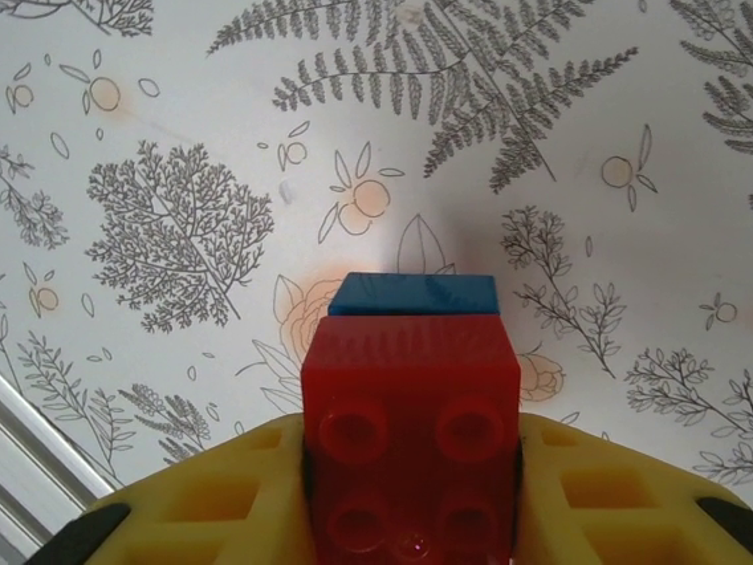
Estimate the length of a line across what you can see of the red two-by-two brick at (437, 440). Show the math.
Physical size: about 3.2 cm
Opposite edges: (306, 440), (517, 440)
Size in the image = 517 - 306 = 211 px
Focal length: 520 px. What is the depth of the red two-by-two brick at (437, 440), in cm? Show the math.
Depth = focal length * physical size / size in the image = 520 * 3.2 / 211 = 7.9 cm
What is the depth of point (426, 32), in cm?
13.3
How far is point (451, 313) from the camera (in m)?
0.100
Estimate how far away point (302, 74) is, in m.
0.139
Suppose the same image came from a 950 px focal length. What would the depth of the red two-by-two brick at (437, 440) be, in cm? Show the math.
Depth = focal length * physical size / size in the image = 950 * 3.2 / 211 = 14.4 cm
